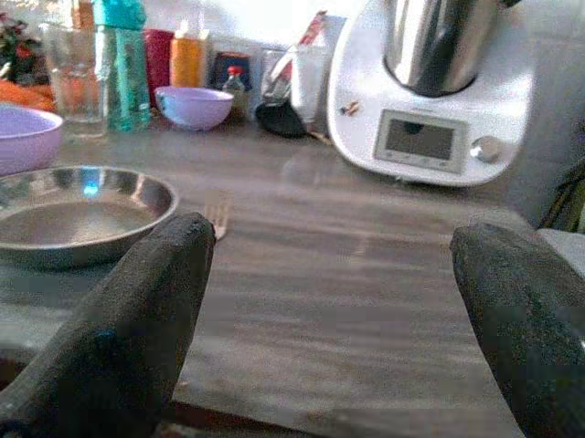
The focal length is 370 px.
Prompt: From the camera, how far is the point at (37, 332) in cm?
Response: About 20.3 cm

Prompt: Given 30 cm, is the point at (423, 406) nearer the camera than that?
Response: Yes

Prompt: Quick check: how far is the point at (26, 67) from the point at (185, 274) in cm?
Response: About 85.6 cm

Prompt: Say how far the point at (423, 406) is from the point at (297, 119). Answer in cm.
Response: About 60.1 cm

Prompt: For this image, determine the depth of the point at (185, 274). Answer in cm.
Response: About 7.9 cm

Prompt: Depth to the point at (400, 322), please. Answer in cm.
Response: About 24.9 cm

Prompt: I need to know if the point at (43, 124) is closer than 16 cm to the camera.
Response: No

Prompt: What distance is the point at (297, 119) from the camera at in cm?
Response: About 71.6 cm

